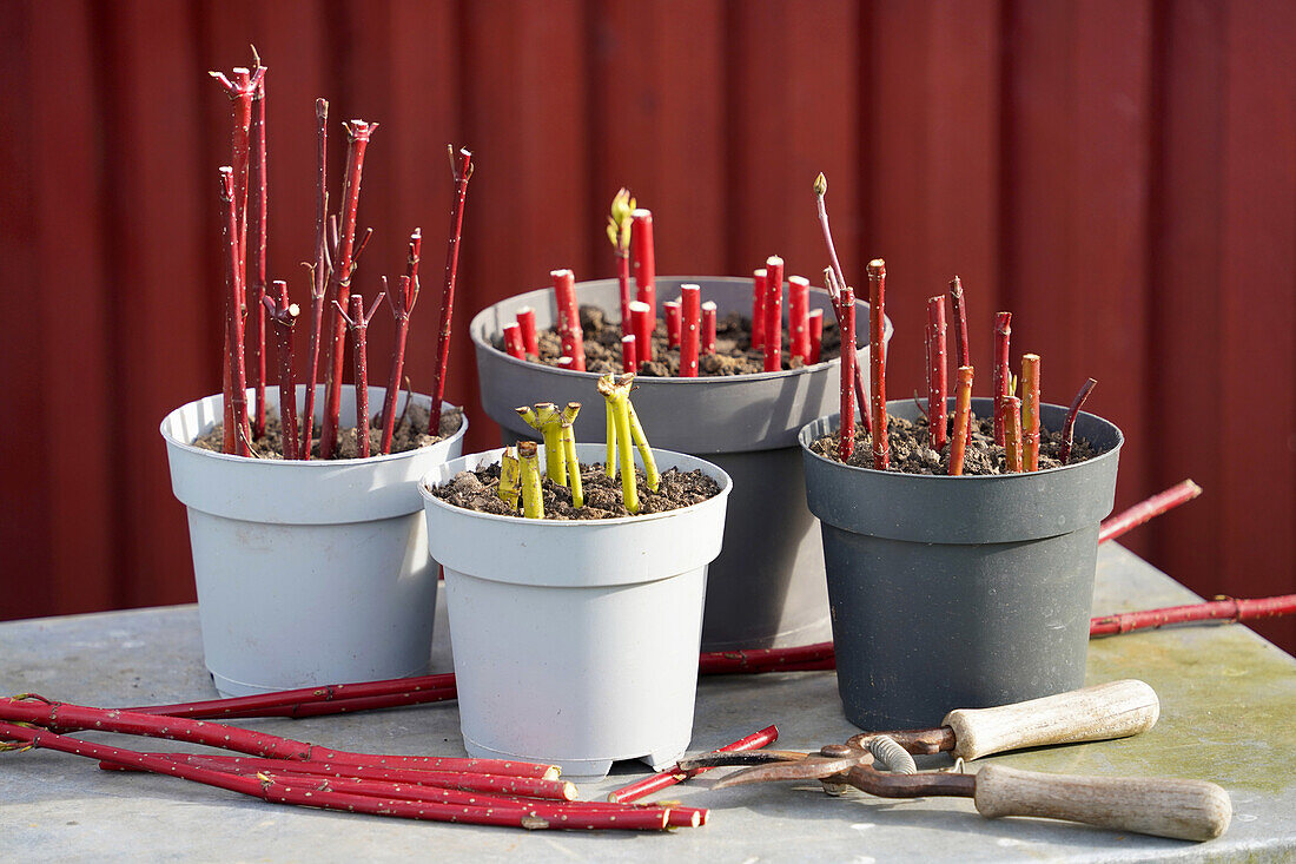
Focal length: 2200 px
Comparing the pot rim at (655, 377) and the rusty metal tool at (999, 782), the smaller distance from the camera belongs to the rusty metal tool.
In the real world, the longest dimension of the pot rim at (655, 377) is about 0.187 m.
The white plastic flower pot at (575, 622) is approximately 0.125 m in width.
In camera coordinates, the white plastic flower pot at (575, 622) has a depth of 0.816 m.
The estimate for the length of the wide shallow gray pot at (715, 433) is 0.189 m.
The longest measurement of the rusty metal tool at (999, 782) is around 0.200 m.
